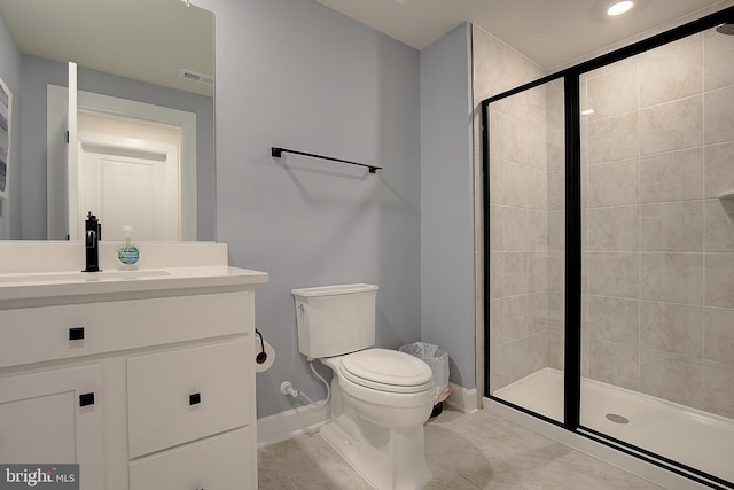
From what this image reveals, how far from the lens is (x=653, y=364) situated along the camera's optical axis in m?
2.04

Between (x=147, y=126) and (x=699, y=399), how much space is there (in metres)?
3.01

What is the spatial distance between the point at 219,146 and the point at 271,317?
0.84 m

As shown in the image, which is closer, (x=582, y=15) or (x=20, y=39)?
(x=20, y=39)

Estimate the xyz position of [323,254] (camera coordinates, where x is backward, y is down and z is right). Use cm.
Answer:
(-194, 5, -23)

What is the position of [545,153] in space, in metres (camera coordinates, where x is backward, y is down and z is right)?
(-2.05, -0.53, 1.03)

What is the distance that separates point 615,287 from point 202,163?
2.34 metres

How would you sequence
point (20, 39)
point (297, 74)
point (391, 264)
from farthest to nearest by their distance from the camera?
point (391, 264), point (297, 74), point (20, 39)

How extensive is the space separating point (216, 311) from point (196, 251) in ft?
1.80

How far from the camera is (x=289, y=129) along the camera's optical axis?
5.95 feet

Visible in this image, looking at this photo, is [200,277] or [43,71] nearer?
[200,277]

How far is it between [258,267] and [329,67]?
3.84ft

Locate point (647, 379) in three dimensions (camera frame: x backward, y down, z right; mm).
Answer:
(-2062, 780, 1630)

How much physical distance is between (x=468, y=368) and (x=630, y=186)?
1.37m

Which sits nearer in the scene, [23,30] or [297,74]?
[23,30]

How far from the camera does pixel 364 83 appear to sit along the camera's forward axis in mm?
2113

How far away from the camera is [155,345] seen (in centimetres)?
100

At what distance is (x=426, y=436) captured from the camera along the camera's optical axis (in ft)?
5.94

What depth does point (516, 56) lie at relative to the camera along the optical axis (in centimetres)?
242

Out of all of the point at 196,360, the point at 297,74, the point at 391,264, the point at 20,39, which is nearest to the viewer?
the point at 196,360

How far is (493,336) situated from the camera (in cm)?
218

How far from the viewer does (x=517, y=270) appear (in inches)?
86.5

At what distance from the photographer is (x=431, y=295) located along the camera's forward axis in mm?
2318
